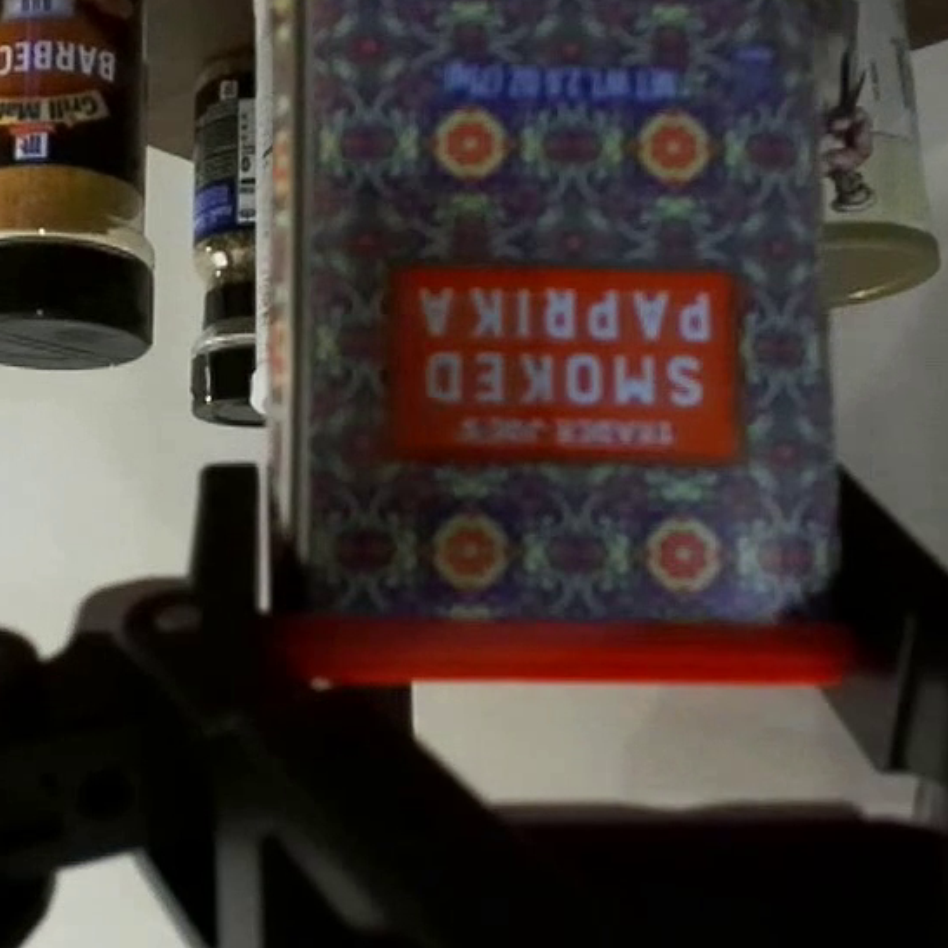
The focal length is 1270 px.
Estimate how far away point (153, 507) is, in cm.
87.9
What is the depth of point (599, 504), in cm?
13.5
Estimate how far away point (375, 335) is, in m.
0.137
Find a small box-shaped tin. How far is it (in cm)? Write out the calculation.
Pixel: (558, 193)
Opposite edges: (264, 287), (820, 287)
Apparent size = 820 − 264 = 556 px
Real size ≈ 6.0 cm
Depth = focal length × real size ÷ apparent size = 1270 × 6.0 ÷ 556 = 13.7 cm
